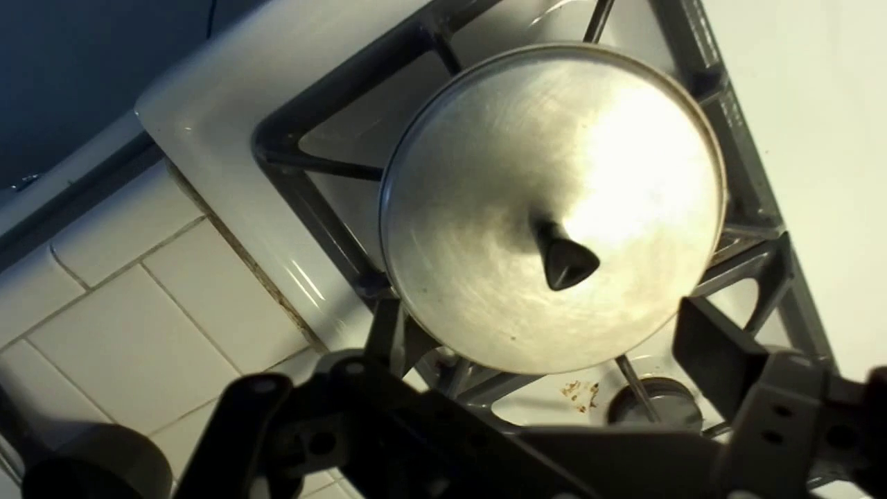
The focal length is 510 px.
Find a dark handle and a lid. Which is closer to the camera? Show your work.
Dark handle: pixel (571, 262), depth ~ 20.0 cm
Lid: pixel (552, 202), depth ~ 22.2 cm
Depths: 20.0 < 22.2
Closer to the camera: dark handle
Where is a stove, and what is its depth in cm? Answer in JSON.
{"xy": [275, 118], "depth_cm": 30.5}
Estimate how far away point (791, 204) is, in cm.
32.9
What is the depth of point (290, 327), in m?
0.358
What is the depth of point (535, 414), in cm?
42.9
